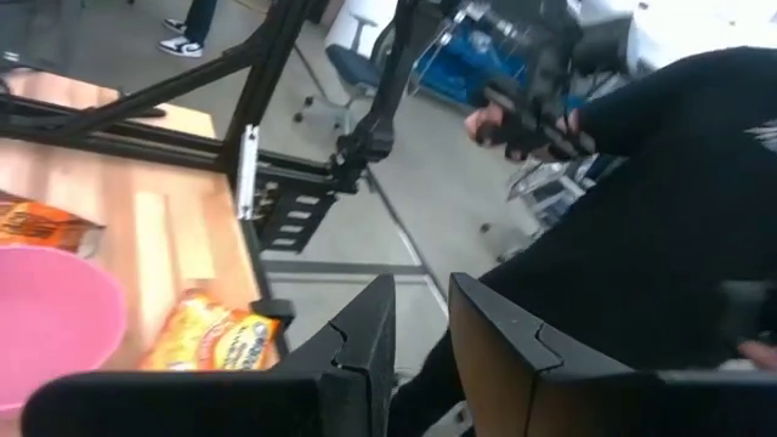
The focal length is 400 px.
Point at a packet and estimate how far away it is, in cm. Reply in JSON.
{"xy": [214, 338], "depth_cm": 42.0}
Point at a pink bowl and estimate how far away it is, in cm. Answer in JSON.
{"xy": [63, 308], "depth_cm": 37.1}
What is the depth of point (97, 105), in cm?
64.3
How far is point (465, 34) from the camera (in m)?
4.697
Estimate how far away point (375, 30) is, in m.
3.019
